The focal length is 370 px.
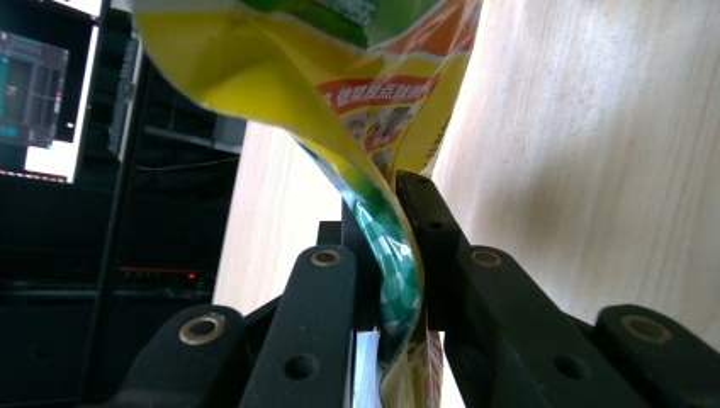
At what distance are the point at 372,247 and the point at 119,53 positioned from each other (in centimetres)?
164.8

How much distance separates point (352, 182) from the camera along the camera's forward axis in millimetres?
69

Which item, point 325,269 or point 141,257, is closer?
point 325,269

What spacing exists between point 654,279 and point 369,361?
120mm

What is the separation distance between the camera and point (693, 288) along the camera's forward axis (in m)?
0.13

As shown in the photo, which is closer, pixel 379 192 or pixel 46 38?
pixel 379 192

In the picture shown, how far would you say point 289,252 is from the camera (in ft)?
1.23

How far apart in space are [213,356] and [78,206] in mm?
1693

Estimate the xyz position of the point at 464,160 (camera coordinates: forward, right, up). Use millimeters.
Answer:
(213, 62, 25)

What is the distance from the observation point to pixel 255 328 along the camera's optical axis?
67mm

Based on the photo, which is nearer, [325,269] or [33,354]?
[325,269]

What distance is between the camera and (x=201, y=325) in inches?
2.42

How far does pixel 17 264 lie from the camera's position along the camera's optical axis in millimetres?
1372

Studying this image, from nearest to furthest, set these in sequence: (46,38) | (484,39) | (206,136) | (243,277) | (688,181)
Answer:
(688,181)
(484,39)
(243,277)
(46,38)
(206,136)

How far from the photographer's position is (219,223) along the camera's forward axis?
5.350ft

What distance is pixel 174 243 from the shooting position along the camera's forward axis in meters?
1.48

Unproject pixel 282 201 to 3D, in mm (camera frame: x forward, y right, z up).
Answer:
(404, -82, 2)

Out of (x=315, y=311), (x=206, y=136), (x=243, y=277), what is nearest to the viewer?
(x=315, y=311)

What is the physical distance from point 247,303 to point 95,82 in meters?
1.32

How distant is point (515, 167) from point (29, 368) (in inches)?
66.89

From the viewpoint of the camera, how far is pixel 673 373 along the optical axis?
0.05m

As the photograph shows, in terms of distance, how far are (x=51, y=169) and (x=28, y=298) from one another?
0.46 meters

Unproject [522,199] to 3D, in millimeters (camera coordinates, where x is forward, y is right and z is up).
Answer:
(181, 81, 2)
